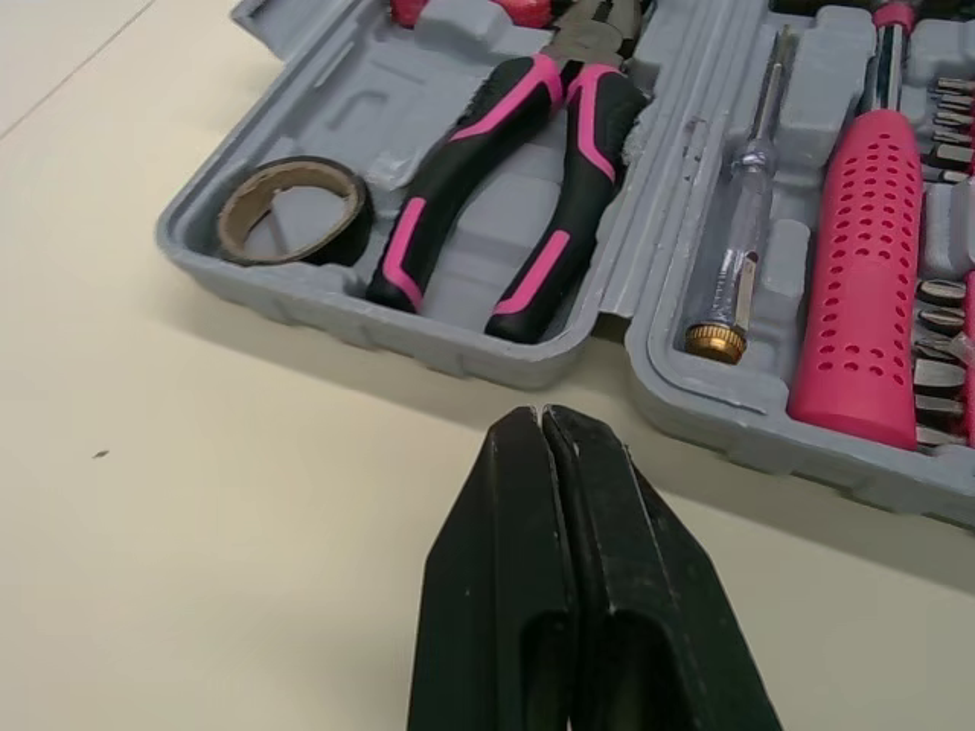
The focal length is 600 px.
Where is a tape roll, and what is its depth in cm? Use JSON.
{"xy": [249, 204], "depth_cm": 16.8}
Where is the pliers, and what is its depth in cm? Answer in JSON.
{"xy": [576, 72], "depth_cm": 18.4}
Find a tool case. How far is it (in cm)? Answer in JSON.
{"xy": [367, 92], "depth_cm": 19.5}
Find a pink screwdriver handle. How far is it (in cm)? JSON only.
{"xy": [850, 389], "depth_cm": 12.2}
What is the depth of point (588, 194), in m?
0.154
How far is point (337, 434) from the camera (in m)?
0.144
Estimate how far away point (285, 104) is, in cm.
18.5
